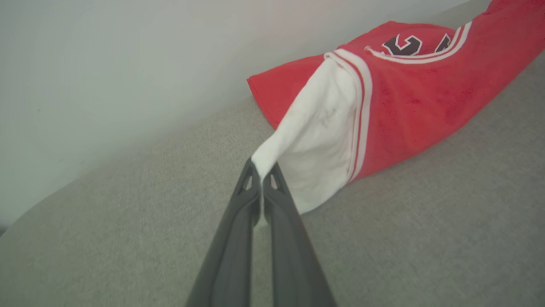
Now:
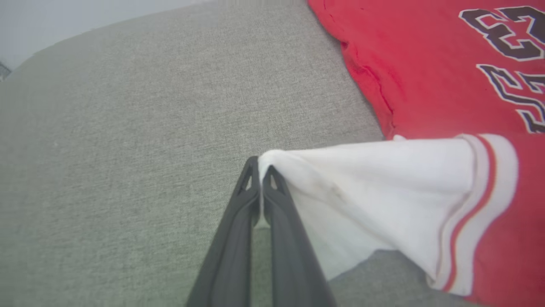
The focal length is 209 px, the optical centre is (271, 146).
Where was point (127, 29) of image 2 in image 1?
[116, 197]
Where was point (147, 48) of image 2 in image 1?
[151, 242]
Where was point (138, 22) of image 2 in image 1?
[127, 183]
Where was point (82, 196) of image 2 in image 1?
out of view
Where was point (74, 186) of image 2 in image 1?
out of view
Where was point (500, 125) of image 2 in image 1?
out of view
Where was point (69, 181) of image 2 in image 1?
out of view
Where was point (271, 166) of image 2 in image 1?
moved
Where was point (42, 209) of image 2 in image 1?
out of view
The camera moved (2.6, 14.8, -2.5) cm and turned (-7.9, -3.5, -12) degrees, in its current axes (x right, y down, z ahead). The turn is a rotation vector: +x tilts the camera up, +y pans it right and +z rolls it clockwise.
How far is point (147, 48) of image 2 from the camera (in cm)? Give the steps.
In image 1: (151, 242)
Lens distortion: small
Corrected for the turn = (151, 242) rotated by (7.9, 3.5, 12) degrees = (159, 183)
Shift in y = 183 - 48 = 135 px
Pixels from centre = 183 - 146 = 37 px
Depth = (focal length * move down - pixels from centre * move ahead) / shift = (209 * 14.8 - 37 * (-2.5)) / 135 = (3093.2 - (-92.5)) / 135 = 3185.7 / 135 = 23.6 cm
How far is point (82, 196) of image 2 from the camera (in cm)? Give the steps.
In image 1: out of view, so can't triangulate
Estimated depth ≈ 13.6 cm
